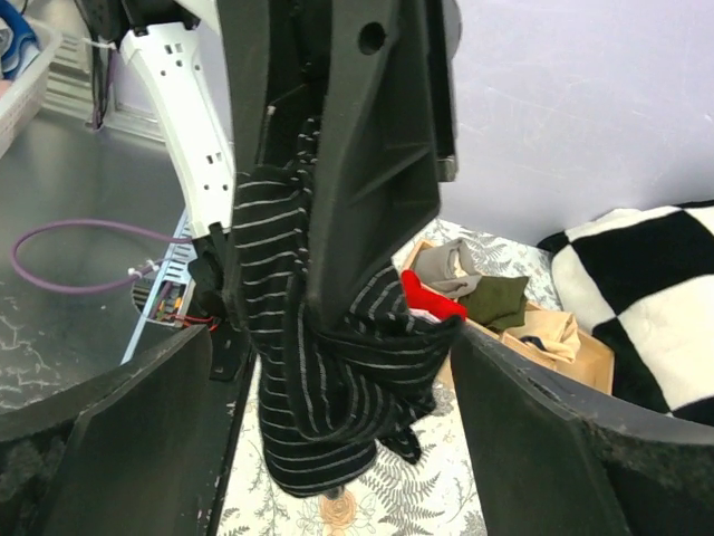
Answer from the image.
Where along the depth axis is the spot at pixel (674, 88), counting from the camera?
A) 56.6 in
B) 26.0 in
B

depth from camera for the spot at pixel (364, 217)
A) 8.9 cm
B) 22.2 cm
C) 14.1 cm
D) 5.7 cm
C

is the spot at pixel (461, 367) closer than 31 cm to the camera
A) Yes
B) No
A

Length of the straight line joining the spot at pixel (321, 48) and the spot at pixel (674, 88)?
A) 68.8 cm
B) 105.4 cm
A

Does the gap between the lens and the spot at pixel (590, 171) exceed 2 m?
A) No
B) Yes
A

